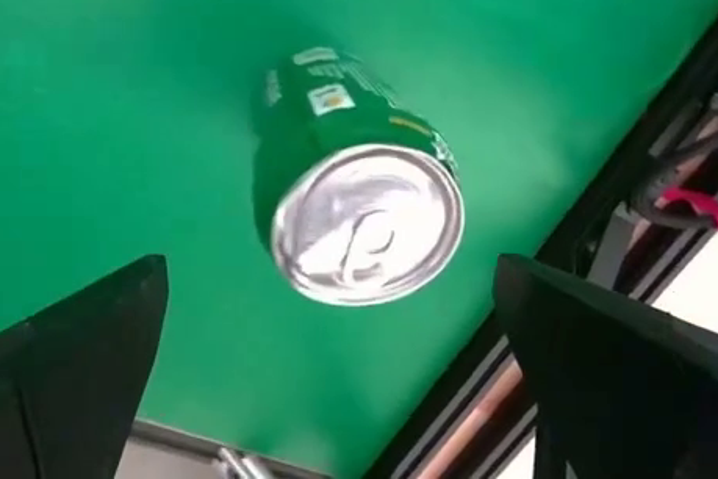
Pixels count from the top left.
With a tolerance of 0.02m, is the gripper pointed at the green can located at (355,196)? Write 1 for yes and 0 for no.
1

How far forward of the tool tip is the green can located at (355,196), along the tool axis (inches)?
Approximately 1.5in.

